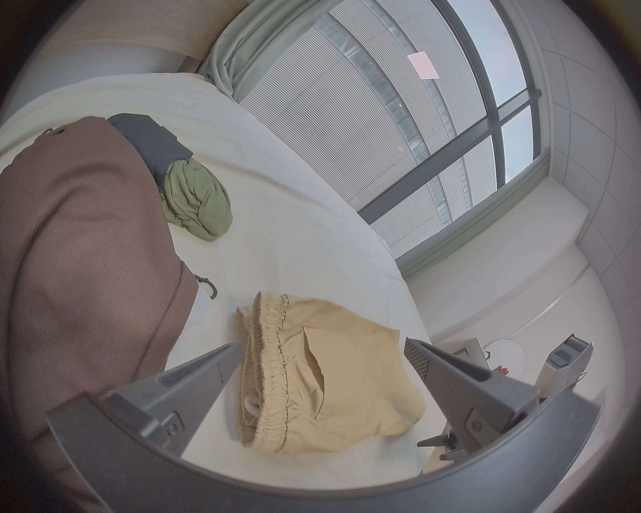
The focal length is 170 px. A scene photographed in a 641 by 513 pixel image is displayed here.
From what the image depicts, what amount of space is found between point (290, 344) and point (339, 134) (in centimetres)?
128.6

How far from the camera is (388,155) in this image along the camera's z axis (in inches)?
46.86

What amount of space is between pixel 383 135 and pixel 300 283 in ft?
4.29

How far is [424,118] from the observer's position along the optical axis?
3.184ft

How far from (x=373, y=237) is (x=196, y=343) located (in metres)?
1.25

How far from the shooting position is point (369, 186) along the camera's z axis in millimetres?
1375

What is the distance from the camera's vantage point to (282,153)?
2.333 feet

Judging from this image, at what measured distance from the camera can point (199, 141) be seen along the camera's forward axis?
28.8 centimetres

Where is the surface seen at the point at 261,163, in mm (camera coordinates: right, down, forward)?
(-176, -280, 467)

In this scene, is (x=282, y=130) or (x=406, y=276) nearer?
(x=282, y=130)

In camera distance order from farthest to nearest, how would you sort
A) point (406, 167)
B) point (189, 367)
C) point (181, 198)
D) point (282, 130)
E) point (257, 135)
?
point (406, 167) > point (282, 130) > point (257, 135) > point (181, 198) > point (189, 367)

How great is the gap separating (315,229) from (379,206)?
44.45 inches

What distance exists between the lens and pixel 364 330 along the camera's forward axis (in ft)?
1.18

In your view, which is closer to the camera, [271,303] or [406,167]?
[271,303]

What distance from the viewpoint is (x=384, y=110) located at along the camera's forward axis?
933 mm

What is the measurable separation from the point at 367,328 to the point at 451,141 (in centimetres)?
171.2

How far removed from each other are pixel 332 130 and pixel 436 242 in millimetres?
1489

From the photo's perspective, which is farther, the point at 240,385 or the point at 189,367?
the point at 240,385

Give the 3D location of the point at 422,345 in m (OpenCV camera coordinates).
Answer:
(0.056, 0.048, 0.080)

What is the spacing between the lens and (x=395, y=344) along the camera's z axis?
1.443ft

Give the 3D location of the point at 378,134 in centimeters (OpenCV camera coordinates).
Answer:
(42.1, -89.0, 105.9)

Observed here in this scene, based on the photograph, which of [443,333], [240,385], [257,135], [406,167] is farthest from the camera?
[443,333]

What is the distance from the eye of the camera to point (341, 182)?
132.2 cm
